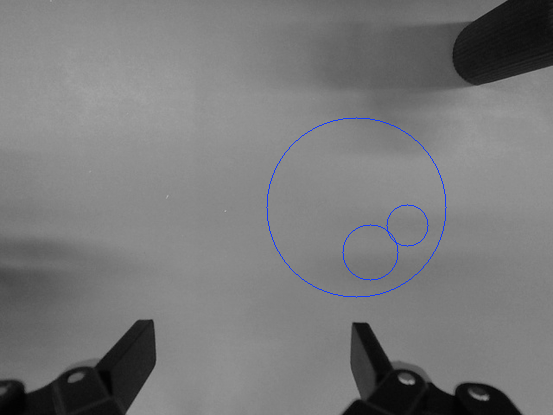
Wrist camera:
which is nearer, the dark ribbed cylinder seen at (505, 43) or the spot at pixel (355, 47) The dark ribbed cylinder seen at (505, 43)
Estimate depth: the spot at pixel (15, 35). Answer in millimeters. About 505 millimeters
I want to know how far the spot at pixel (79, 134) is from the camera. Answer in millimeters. About 536 millimeters
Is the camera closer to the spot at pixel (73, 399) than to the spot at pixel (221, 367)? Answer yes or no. Yes
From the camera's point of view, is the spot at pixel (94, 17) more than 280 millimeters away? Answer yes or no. Yes
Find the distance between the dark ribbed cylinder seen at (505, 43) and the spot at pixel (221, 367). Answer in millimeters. About 666 millimeters
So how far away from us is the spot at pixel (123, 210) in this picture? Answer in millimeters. About 562 millimeters
